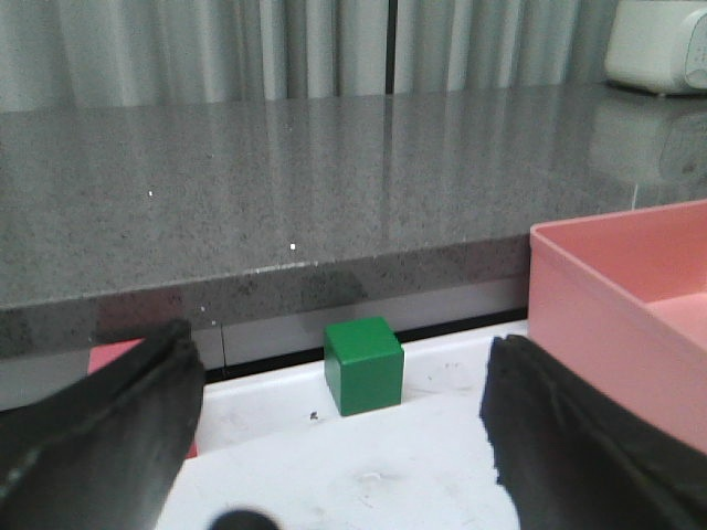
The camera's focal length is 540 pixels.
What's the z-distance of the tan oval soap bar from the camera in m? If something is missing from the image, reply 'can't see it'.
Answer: can't see it
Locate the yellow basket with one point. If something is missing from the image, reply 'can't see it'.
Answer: can't see it
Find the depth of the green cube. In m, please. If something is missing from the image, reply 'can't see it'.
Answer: About 0.381 metres.
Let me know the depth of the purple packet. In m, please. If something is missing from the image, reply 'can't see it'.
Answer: can't see it
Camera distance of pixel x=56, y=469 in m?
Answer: Close to 0.067 metres.
